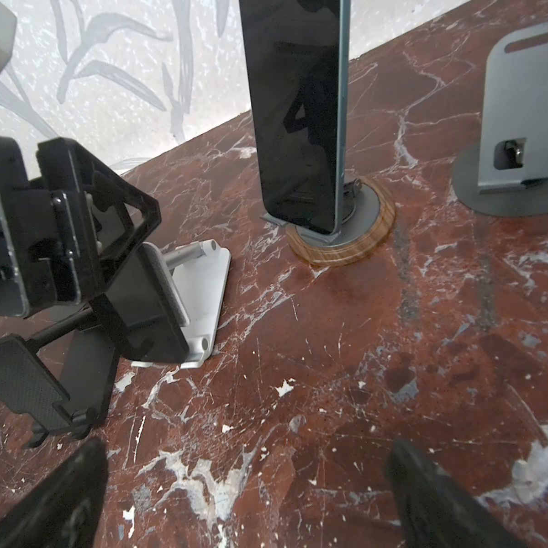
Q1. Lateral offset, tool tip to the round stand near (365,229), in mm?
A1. Right 101 mm

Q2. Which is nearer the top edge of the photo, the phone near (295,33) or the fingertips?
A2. The phone near (295,33)

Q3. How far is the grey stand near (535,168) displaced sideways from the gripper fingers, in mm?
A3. Right 178 mm

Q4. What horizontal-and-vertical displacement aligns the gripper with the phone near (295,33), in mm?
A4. Right 31 mm, then up 122 mm

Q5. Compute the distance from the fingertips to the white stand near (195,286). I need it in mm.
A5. Approx. 211 mm

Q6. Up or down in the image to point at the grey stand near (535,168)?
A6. Up

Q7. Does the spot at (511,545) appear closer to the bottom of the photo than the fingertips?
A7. Yes

